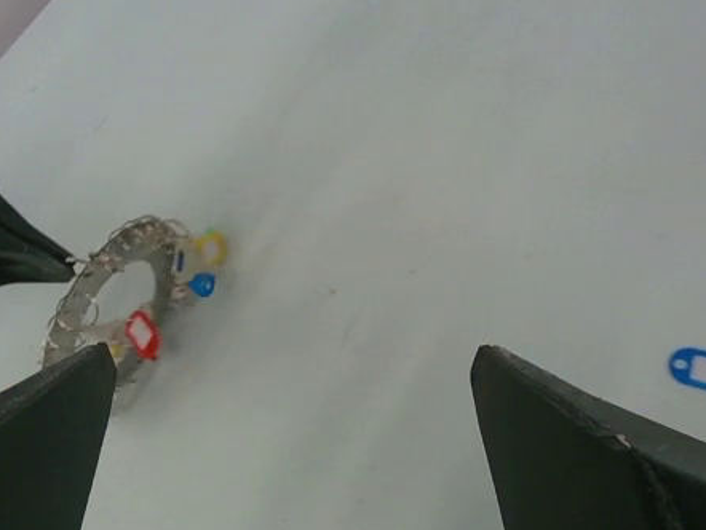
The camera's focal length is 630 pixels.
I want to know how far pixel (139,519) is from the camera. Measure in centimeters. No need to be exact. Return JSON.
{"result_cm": 40}

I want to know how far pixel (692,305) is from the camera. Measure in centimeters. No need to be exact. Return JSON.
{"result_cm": 38}

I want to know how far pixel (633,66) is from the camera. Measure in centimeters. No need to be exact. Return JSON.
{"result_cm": 47}

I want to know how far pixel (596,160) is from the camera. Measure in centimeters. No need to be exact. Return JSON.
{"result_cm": 44}

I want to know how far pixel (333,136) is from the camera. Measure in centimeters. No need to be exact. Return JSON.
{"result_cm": 52}

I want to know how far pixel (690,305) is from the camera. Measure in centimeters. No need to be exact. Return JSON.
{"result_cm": 38}

